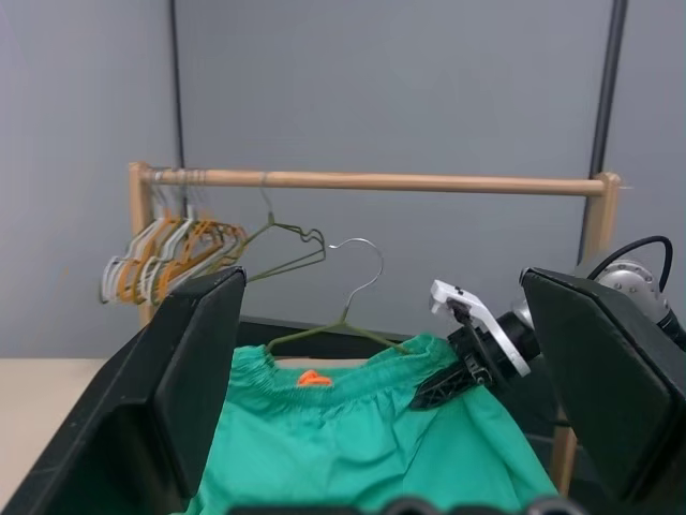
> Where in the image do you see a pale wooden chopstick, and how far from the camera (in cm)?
No pale wooden chopstick visible.
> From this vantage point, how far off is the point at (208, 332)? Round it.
8 cm.
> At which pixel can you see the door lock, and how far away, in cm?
Not in the image.
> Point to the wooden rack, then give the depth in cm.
(376, 180), 69 cm
